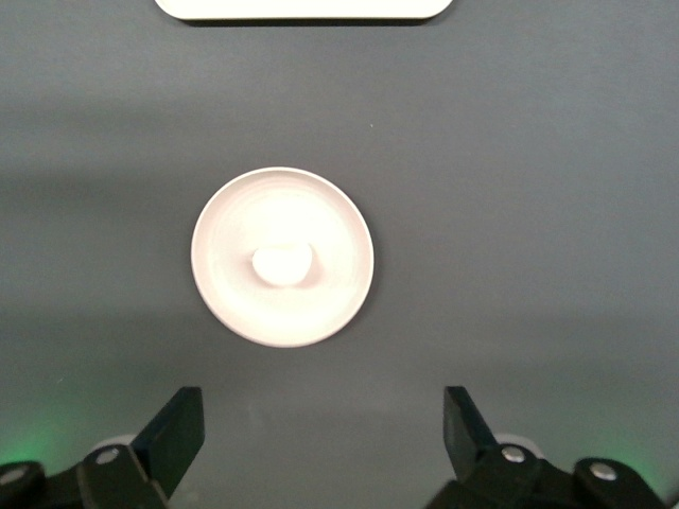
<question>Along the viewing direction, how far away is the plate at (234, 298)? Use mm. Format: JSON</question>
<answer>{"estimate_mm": 460}</answer>
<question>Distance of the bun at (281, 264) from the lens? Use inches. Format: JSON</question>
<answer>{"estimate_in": 16.6}</answer>
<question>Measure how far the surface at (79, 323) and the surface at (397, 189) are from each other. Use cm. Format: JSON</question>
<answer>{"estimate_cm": 40.4}</answer>
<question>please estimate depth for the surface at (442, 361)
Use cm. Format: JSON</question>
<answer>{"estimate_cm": 48.0}</answer>
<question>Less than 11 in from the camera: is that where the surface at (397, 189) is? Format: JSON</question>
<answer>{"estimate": false}</answer>
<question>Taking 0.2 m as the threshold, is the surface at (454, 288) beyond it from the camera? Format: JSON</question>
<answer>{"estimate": true}</answer>
